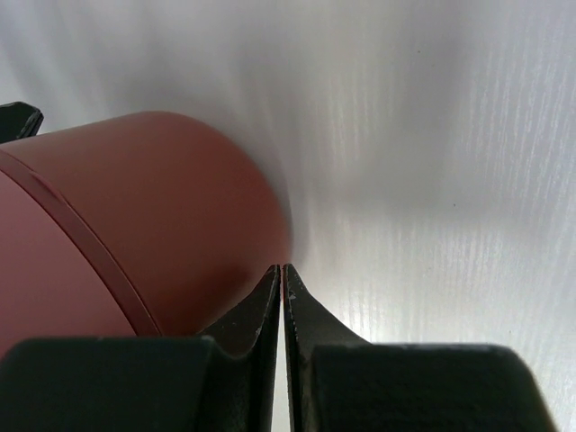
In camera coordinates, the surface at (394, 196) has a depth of 15.1 centimeters.
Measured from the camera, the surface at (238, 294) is 14.1 centimeters away.
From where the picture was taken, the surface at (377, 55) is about 13.0 centimeters away.
